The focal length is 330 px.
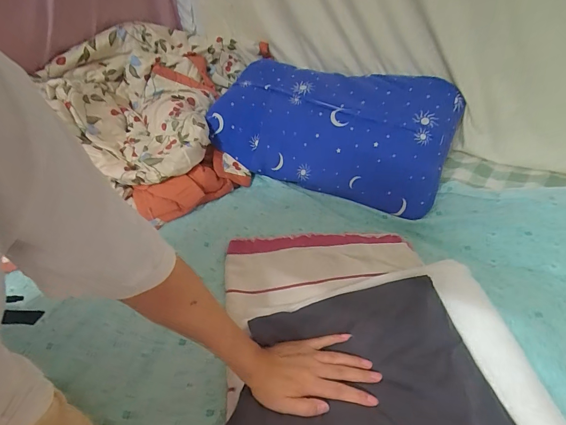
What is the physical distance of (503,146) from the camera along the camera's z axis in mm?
817

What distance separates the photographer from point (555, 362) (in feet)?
1.578

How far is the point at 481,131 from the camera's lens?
0.813 meters

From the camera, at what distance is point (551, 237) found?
0.669 m

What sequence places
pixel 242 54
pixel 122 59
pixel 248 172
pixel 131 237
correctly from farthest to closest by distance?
1. pixel 242 54
2. pixel 122 59
3. pixel 248 172
4. pixel 131 237

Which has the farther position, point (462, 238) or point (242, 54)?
point (242, 54)

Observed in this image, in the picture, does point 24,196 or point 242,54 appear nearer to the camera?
point 24,196

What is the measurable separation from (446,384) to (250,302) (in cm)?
31.5

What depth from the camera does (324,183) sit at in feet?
2.562

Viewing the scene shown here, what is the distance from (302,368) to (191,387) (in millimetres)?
168

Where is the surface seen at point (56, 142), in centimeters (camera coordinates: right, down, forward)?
(-15.6, -4.8, 23.0)

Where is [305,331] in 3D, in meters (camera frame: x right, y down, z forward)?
(0.034, 0.179, 0.501)

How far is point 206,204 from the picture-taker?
2.512 ft

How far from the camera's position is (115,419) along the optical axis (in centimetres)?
46.7

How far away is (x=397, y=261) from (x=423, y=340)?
175 mm

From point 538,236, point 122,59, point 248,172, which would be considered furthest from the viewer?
point 122,59

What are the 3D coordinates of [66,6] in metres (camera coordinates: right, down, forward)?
(-0.565, -0.537, 0.871)

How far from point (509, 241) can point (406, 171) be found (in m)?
0.251

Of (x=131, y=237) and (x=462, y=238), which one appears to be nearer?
(x=131, y=237)

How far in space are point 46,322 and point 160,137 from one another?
1.450 ft

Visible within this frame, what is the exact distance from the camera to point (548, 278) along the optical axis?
603 millimetres

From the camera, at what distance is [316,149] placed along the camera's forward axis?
0.784 m

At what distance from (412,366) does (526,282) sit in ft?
1.004
